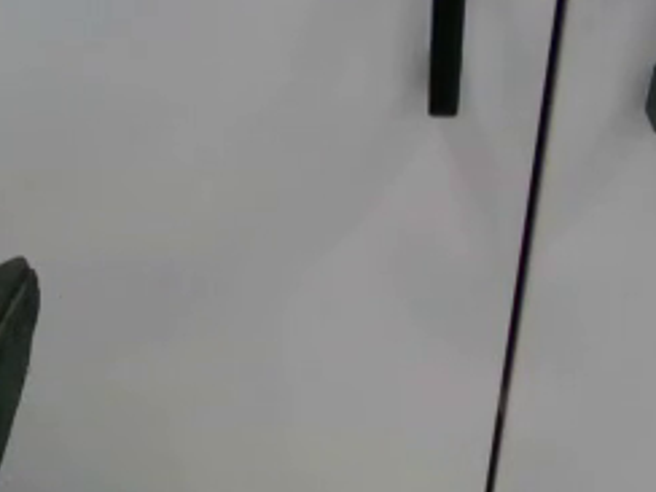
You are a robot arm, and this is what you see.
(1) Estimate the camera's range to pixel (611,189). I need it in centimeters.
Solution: 38.4
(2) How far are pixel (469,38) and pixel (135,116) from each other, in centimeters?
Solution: 14.2
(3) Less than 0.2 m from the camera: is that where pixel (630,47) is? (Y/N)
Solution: N
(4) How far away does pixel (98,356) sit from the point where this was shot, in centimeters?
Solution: 46.3
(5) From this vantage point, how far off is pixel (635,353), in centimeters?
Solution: 43.5
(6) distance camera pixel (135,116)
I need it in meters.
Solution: 0.377
